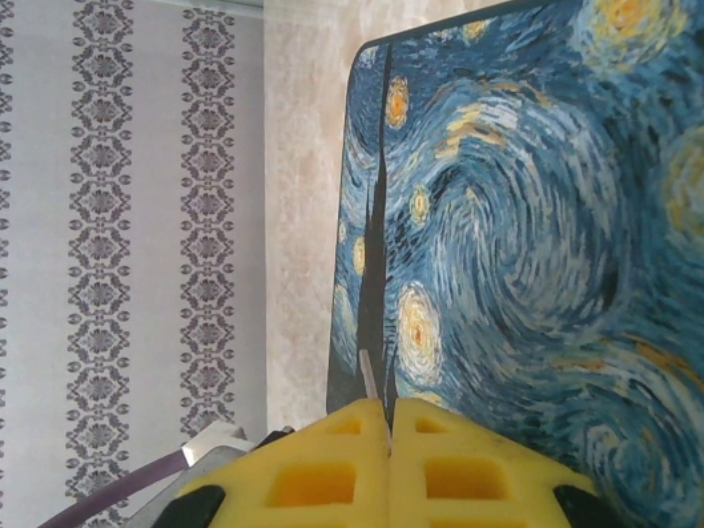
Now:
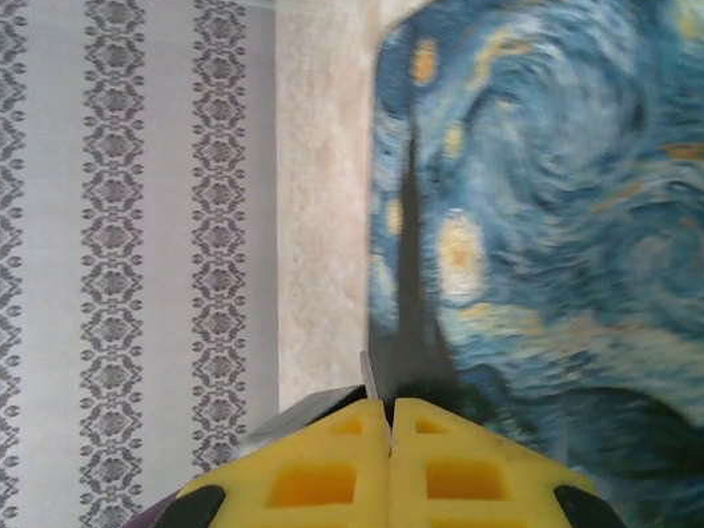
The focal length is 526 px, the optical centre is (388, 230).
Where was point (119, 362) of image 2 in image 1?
[106, 374]
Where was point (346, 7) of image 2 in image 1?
[329, 19]
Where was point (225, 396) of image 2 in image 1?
[213, 408]
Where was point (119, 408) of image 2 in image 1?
[105, 420]
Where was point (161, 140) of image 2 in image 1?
[149, 150]
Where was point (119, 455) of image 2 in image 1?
[105, 468]
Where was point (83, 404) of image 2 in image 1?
[69, 417]
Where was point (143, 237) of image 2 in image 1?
[130, 247]
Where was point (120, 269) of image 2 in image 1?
[107, 280]
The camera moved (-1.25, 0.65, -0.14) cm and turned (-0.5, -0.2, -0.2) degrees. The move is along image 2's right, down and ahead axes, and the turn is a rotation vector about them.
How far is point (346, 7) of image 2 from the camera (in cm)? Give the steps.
Same point in image 1: (329, 19)
Lens distortion: small
Without the rotation = (329, 19) rotated by (0.5, 0.2, 0.2) degrees = (331, 14)
Shift in x = 331 - 346 = -15 px
Pixels from centre = 331 - 388 = -57 px
Depth = (focal length * move right - pixels from centre * move ahead) / shift = (526 * (-1.25) - (-57) * (-0.14)) / (-15) = (-657.5 - 7.98) / (-15) = -665.48 / (-15) = 44.4 cm
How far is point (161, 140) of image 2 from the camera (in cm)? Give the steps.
Same point in image 1: (149, 150)
Lens distortion: small
Without the rotation = (149, 150) rotated by (0.5, 0.2, 0.2) degrees = (151, 145)
Shift in x = 151 - 161 = -10 px
Pixels from centre = 151 - 388 = -237 px
Depth = (focal length * move right - pixels from centre * move ahead) / shift = (526 * (-1.25) - (-237) * (-0.14)) / (-10) = (-657.5 - 33.18) / (-10) = -690.68 / (-10) = 69.1 cm
